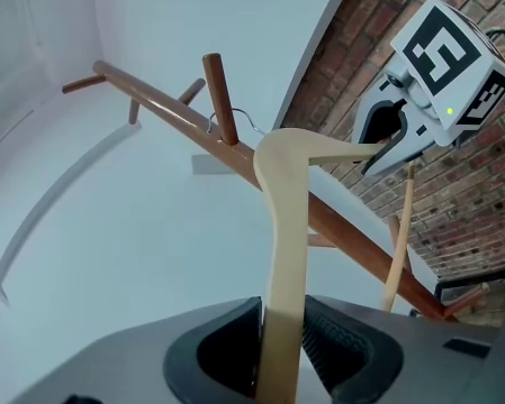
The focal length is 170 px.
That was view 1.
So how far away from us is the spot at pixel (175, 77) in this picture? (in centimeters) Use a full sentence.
The picture puts the spot at pixel (175, 77) at a depth of 70.9 cm.
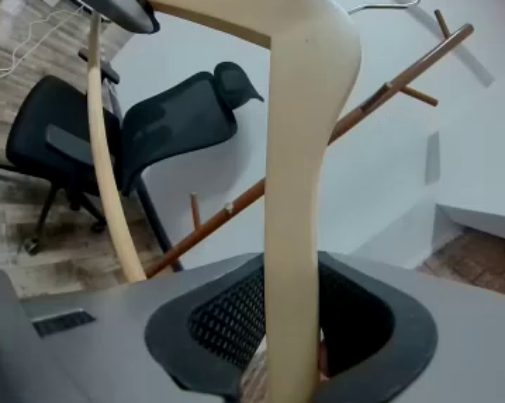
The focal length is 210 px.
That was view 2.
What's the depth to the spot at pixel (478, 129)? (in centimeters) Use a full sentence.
From the lens, the spot at pixel (478, 129) is about 51.3 cm away.
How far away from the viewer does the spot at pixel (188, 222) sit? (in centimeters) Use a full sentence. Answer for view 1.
The spot at pixel (188, 222) sits 69.1 cm from the camera.
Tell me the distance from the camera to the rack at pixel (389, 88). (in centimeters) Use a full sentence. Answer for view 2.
Along the camera's viewing axis, the rack at pixel (389, 88) is 28.6 cm out.
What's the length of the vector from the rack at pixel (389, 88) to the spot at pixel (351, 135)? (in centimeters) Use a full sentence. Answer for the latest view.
The real-world distance between the rack at pixel (389, 88) and the spot at pixel (351, 135) is approximately 62.9 cm.
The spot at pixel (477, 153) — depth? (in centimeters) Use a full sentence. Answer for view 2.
The estimated depth of the spot at pixel (477, 153) from the camera is 51.9 cm.
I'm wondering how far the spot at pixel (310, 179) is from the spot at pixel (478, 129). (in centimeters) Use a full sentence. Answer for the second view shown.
Measured in 3D, the distance from the spot at pixel (478, 129) to the spot at pixel (310, 179) is 99.0 cm.
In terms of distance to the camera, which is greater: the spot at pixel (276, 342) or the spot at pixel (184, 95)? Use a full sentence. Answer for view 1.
Checking the spot at pixel (276, 342) against the spot at pixel (184, 95), the farther from the camera turns out to be the spot at pixel (184, 95).
